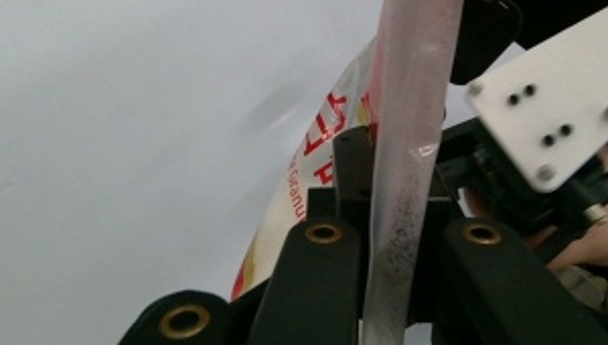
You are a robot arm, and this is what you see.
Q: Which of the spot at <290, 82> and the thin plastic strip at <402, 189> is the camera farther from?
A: spot at <290, 82>
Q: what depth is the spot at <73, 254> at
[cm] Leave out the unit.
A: 28.3
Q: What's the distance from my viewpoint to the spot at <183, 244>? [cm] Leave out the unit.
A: 30.7
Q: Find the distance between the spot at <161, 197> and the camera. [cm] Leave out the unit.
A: 31.7
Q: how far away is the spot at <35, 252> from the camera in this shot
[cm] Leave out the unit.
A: 27.7
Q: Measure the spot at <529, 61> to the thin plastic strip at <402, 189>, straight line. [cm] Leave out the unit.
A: 12.9
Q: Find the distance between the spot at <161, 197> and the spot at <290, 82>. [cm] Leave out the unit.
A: 16.0
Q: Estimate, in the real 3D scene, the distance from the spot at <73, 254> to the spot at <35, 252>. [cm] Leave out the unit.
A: 2.1
